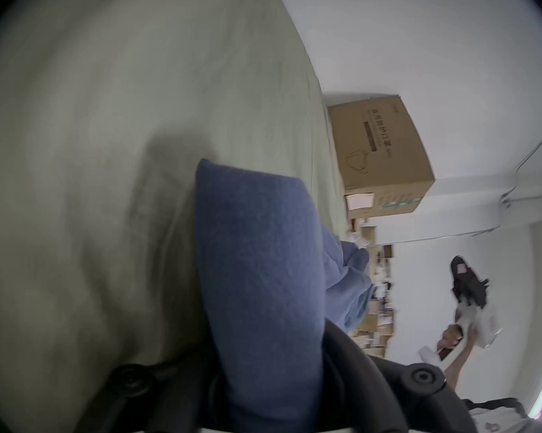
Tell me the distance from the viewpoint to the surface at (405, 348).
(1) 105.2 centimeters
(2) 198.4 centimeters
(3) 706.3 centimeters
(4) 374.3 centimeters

2

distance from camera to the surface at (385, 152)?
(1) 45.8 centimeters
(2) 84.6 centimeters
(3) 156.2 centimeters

2

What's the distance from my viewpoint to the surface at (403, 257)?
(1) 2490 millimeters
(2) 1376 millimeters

1

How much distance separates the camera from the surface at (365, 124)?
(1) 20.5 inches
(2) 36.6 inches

2

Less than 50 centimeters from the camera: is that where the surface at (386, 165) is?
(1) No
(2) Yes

1

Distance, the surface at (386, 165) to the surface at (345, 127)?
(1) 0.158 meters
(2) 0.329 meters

2

